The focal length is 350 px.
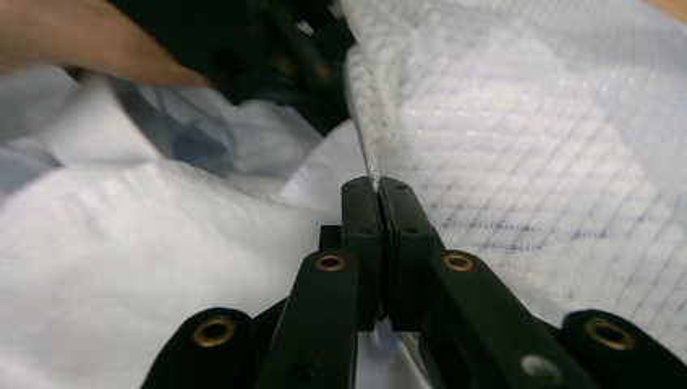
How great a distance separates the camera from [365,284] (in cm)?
7.8

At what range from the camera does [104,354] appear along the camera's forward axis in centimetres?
16.4

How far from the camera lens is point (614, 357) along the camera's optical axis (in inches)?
2.07

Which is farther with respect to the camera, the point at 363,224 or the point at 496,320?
the point at 363,224

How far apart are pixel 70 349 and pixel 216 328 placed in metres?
0.157

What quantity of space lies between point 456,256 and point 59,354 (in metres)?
0.189

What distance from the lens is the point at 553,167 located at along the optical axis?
18.9 centimetres

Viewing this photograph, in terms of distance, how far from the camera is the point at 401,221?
79 mm

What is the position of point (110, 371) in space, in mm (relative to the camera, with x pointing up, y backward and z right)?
(-83, -164, -109)

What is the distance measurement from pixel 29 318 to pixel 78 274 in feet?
0.090

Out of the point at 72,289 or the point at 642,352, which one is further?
the point at 72,289

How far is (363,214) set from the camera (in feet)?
0.274

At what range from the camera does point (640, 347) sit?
53 millimetres

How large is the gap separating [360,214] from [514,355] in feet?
0.143

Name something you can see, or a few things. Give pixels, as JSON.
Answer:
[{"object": "smooth garment", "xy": [146, 243]}]

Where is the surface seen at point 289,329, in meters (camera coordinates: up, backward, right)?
(-0.021, -0.054, -0.008)

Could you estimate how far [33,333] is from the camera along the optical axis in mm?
162

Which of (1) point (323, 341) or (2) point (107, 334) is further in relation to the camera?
(2) point (107, 334)
